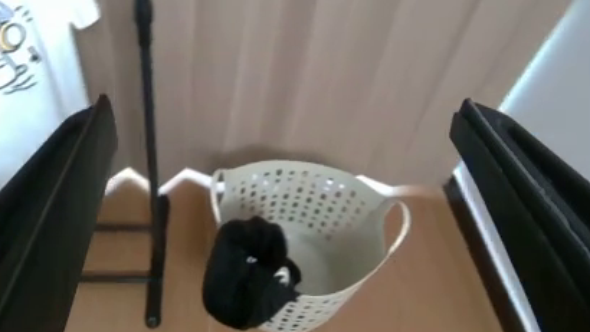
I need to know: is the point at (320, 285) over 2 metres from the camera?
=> Nope
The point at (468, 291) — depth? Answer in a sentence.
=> The point at (468, 291) appears at a camera distance of 1.5 metres.
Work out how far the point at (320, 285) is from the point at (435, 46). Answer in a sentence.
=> The Euclidean distance from the point at (320, 285) to the point at (435, 46) measures 0.7 metres.
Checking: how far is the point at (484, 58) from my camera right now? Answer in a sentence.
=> The z-distance from the camera to the point at (484, 58) is 1.3 metres.
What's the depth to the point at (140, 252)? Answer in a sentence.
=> The camera is separated from the point at (140, 252) by 1.3 metres.
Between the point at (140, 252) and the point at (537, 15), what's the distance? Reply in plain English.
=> Straight-line distance, the point at (140, 252) to the point at (537, 15): 1.2 metres.
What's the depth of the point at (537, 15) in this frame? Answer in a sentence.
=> Judging by eye, the point at (537, 15) is 1.2 metres from the camera.
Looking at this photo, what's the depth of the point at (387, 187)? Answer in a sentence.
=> The camera sees the point at (387, 187) at a depth of 1.6 metres.
